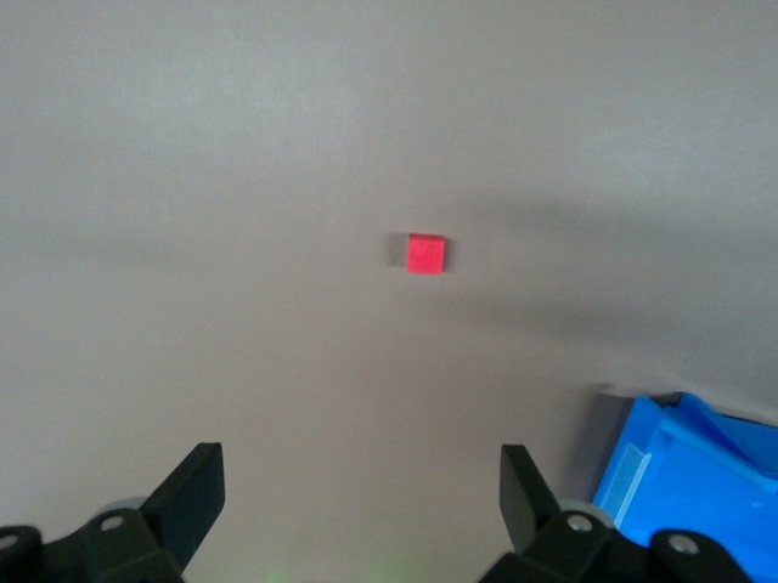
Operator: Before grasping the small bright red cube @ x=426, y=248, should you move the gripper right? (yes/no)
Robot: yes
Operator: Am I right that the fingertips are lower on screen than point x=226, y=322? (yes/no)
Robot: Yes.
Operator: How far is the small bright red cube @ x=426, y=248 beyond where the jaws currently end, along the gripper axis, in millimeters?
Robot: 312 mm ahead.
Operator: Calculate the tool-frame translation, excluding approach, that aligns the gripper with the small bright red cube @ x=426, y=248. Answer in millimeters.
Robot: Move 43 mm right and 83 mm up.
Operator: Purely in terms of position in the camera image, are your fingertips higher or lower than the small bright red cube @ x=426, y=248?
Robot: In the camera image, the fingertips appear lower than the small bright red cube @ x=426, y=248.
